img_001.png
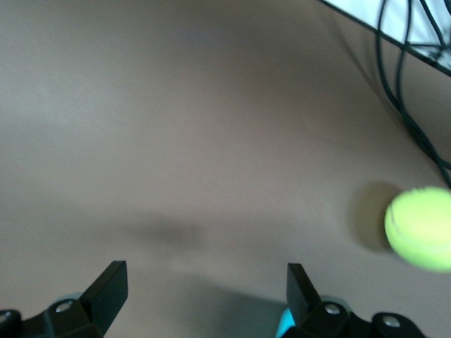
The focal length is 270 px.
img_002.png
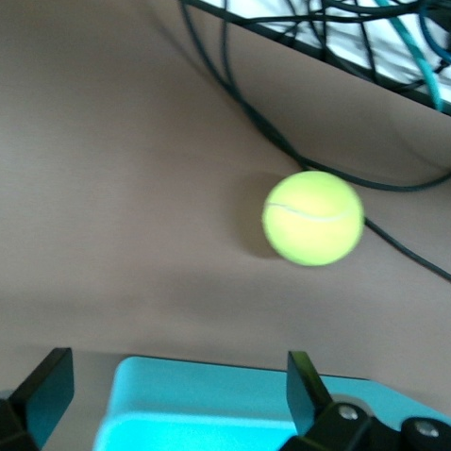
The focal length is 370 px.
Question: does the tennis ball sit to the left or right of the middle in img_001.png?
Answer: right

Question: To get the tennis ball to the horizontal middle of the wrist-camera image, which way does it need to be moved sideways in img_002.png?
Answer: left

